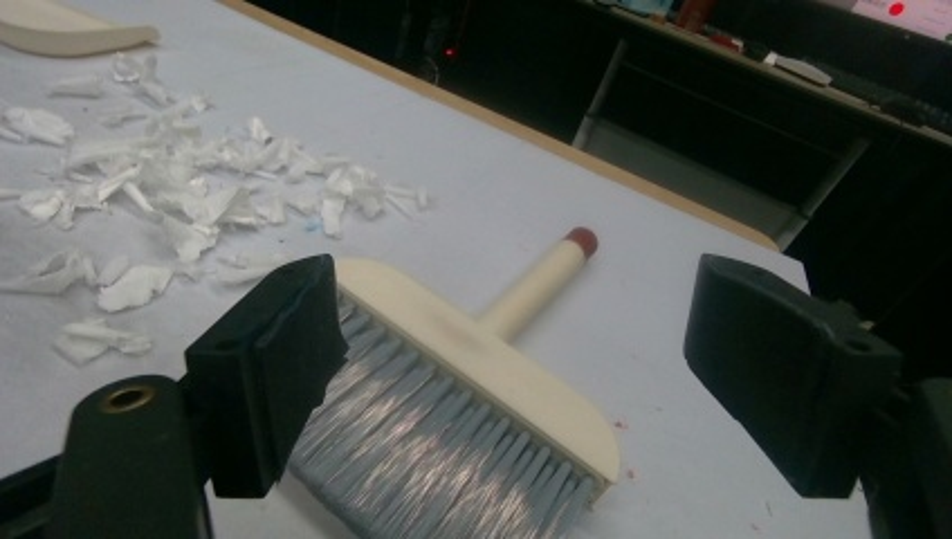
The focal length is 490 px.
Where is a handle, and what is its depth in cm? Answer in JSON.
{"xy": [526, 297], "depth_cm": 28.8}
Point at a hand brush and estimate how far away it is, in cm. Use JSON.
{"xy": [454, 448], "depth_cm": 19.8}
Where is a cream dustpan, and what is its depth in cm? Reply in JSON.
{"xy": [81, 39], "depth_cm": 36.5}
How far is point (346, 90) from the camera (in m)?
0.466
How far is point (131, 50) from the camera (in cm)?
40.5
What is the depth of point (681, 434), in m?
0.242
